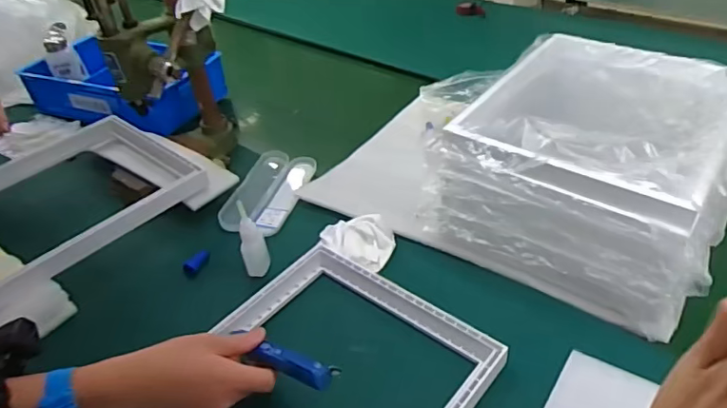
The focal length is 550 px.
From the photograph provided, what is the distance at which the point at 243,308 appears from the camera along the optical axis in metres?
0.63

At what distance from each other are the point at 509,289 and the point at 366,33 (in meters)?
1.05

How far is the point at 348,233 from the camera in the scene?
71.7 centimetres

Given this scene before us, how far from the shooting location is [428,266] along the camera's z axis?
0.69 meters

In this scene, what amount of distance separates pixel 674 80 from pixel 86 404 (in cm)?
72.4

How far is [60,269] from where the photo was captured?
2.206 ft

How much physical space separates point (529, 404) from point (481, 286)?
0.542 ft

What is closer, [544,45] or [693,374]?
[693,374]

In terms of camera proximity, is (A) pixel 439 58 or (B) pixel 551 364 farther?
(A) pixel 439 58

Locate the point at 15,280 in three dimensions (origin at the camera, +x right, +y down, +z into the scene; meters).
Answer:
(-0.393, 0.086, 0.641)

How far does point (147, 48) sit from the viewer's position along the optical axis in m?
0.78

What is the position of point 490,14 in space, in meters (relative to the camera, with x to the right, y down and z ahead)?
(0.328, -0.487, 1.406)

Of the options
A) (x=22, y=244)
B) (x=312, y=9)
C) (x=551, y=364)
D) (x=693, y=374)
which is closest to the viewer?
(x=693, y=374)

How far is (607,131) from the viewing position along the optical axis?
1.994ft

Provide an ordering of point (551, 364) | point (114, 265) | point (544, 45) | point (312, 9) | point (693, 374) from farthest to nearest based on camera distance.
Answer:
point (312, 9)
point (544, 45)
point (114, 265)
point (551, 364)
point (693, 374)

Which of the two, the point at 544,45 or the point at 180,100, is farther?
the point at 180,100

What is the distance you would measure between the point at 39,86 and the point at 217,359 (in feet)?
2.35

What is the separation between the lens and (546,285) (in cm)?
59.1

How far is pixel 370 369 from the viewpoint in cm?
60.7

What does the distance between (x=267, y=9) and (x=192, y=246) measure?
881 mm

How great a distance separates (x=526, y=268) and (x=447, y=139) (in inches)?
6.50

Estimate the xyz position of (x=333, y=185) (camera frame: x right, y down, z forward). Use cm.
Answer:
(-4.4, -2.7, 83.3)

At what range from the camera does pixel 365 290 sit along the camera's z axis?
0.65 meters
